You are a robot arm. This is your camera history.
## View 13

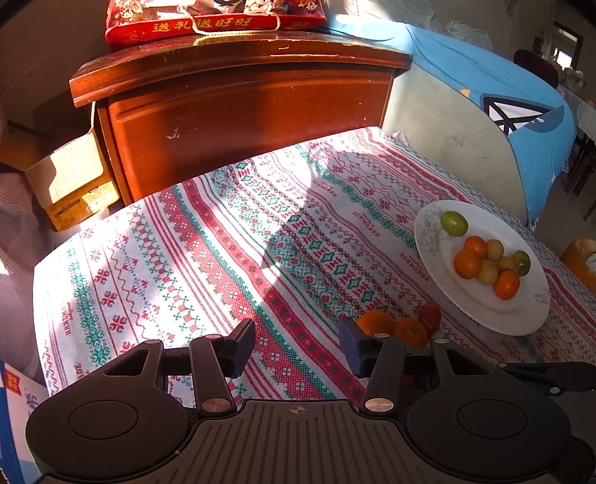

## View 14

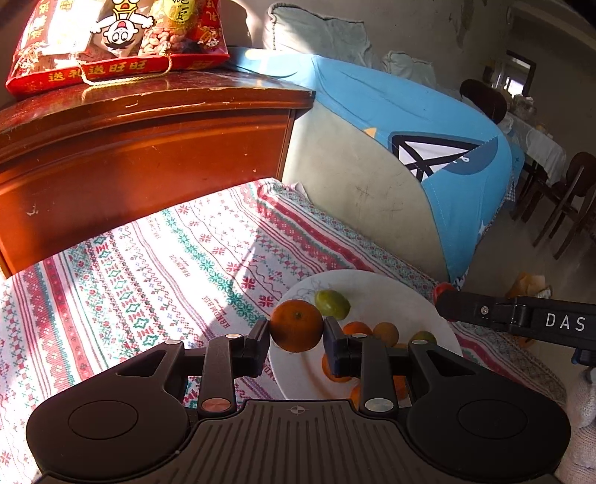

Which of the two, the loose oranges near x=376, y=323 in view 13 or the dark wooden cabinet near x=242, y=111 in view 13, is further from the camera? the dark wooden cabinet
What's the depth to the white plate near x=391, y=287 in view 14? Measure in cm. 30.9 cm
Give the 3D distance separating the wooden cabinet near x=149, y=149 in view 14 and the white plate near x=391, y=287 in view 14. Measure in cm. 31.7 cm
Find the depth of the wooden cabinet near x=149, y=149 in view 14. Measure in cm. 25.9 cm
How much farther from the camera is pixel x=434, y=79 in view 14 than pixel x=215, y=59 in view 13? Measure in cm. 79.3 cm
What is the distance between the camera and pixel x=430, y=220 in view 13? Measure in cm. 29.6 cm
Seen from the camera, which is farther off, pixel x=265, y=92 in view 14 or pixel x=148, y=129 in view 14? pixel x=265, y=92 in view 14
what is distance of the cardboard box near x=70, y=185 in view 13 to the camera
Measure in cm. 29.1 cm
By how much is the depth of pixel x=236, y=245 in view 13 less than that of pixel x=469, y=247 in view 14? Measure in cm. 4.7 cm
